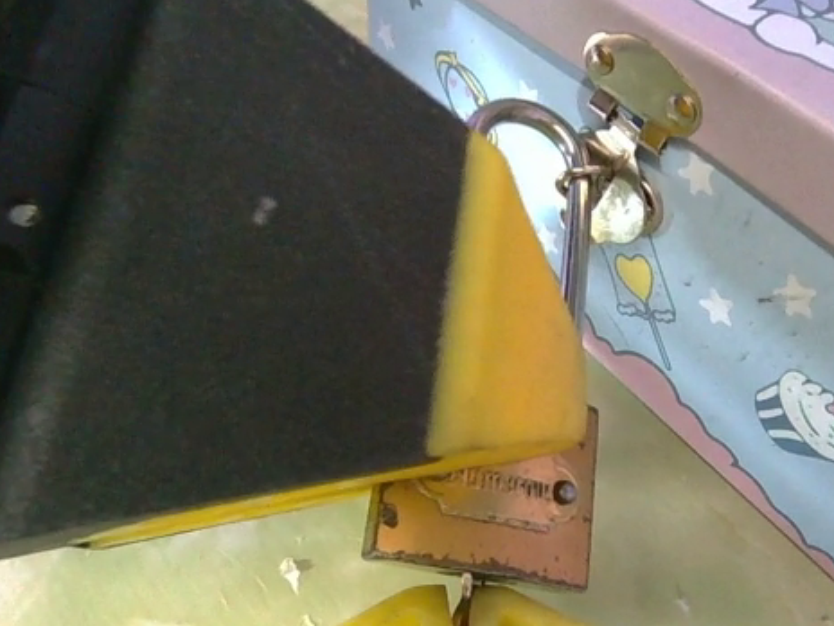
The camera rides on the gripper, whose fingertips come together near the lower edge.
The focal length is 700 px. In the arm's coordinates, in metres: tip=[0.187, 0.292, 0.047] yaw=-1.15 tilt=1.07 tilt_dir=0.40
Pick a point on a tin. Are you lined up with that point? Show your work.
Tin: pixel (806, 259)
Going straight down, the gripper lands at: (462, 624)
Gap right in the image ≈ 0.050 m
Gap up in the image ≈ 0.043 m
Image right, in the arm's axes = (cos(yaw), sin(yaw)) = (cos(-1.15), sin(-1.15)) = (0.408, -0.913)
Image up, in the arm's axes = (-sin(yaw), cos(yaw)) = (0.913, 0.408)
Move = gap right × image right + gap up × image up = 0.050 × (0.408, -0.913) + 0.043 × (0.913, 0.408) = (0.060, -0.028) m
New position = tip + move = (0.187, 0.292) + (0.060, -0.028) = (0.247, 0.264) m
Distance to move = √(0.060² + (-0.028)²) = 0.066 m
Lined up (within 0.02 m)? 0.066 ≥ 0.02, so no
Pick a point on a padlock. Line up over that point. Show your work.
Padlock: pixel (489, 526)
Going straight down, the gripper lands at: (462, 624)
Gap right in the image ≈ 0.003 m
Gap up in the image ≈ 0.009 m
Image right, in the arm's axes = (cos(yaw), sin(yaw)) = (cos(-1.15), sin(-1.15)) = (0.408, -0.913)
Image up, in the arm's axes = (-sin(yaw), cos(yaw)) = (0.913, 0.408)
Move = gap right × image right + gap up × image up = 0.003 × (0.408, -0.913) + 0.009 × (0.913, 0.408) = (0.009, 0.001) m
New position = tip + move = (0.187, 0.292) + (0.009, 0.001) = (0.196, 0.293) m
Distance to move = √(0.009² + 0.001²) = 0.009 m
Lined up to begin with (within 0.02 m)? 0.009 < 0.02, so yes
